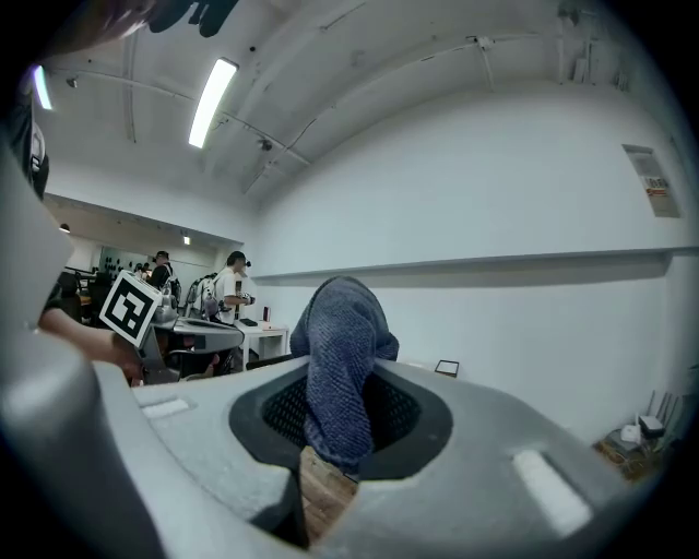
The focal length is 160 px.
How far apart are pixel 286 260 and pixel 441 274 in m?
1.75

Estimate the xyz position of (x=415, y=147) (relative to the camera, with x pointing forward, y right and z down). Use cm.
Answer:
(110.0, 57.3, -106.6)

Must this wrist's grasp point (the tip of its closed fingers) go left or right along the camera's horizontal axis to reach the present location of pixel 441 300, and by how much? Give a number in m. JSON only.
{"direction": "right", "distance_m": 0.659}

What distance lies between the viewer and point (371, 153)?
138.6cm

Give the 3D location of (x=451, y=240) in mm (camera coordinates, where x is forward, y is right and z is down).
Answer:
(898, 645, -221)

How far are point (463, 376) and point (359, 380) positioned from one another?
1.24 meters

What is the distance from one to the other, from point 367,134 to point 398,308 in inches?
71.35

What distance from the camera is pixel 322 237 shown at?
165.0cm

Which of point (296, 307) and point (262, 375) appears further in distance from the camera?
point (296, 307)

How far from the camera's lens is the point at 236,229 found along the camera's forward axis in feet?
9.20

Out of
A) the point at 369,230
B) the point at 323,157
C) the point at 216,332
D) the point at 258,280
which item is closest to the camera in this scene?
the point at 216,332

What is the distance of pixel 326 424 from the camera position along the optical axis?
0.06 metres

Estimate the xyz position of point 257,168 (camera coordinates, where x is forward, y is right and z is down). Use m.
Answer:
(2.331, -1.524, -1.856)

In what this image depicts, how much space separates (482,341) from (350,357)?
1.19 m

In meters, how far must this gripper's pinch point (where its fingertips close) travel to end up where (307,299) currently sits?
1.89

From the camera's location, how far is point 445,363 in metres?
0.87

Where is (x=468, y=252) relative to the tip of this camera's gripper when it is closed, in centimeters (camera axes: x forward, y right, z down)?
(72.3, 71.7, -19.3)

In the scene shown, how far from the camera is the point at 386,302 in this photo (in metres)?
1.29

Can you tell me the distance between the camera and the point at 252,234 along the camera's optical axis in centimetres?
304.0

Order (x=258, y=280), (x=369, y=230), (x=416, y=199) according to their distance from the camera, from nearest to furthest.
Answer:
(x=416, y=199) → (x=369, y=230) → (x=258, y=280)

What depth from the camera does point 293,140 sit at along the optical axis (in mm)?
1670

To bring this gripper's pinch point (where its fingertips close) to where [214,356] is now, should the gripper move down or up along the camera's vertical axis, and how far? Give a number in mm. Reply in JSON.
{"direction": "down", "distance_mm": 66}

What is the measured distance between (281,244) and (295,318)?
3.425 ft

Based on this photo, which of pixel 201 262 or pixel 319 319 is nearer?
pixel 319 319

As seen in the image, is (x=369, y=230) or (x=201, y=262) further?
(x=201, y=262)

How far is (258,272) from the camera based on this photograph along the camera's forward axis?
262.7cm

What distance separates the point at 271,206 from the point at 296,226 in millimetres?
1146
